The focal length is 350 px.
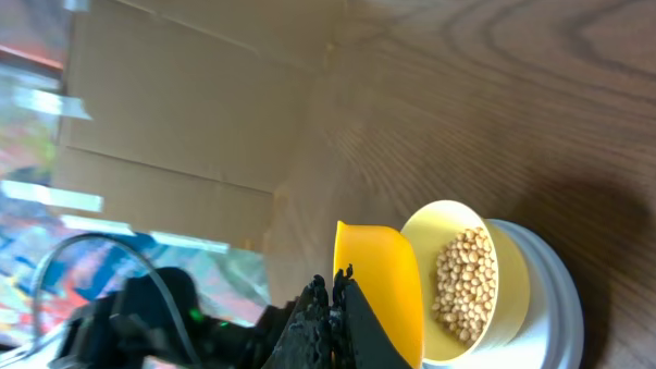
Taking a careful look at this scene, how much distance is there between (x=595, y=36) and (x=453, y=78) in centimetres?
16.9

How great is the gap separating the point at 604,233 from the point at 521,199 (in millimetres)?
73

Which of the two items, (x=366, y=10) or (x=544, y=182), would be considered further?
(x=366, y=10)

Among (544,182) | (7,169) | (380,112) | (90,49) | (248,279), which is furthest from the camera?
(248,279)

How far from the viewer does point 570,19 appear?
311mm

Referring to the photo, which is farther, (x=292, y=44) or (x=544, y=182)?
(x=292, y=44)

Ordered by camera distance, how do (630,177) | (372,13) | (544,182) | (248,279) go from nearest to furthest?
(630,177) < (544,182) < (372,13) < (248,279)

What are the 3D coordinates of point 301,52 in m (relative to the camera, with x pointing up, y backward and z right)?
(0.356, -0.951, -0.071)

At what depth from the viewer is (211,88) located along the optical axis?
92.7 centimetres

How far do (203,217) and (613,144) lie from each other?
101.2 cm

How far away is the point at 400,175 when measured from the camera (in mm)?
498

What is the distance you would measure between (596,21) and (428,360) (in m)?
0.30

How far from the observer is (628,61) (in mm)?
260

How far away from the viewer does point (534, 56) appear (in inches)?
13.28

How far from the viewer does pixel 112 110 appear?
89.0 cm

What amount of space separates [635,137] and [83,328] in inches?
20.04

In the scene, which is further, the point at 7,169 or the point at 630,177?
the point at 7,169

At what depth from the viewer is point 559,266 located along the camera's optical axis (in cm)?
25.3

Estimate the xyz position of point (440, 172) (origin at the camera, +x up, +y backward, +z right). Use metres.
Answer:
(0.014, -0.424, 0.134)

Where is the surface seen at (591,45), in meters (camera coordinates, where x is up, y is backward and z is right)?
(0.113, -0.288, 0.214)

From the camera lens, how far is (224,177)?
103.5cm

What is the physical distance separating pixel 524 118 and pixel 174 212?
3.174ft

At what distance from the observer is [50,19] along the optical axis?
78.7 cm
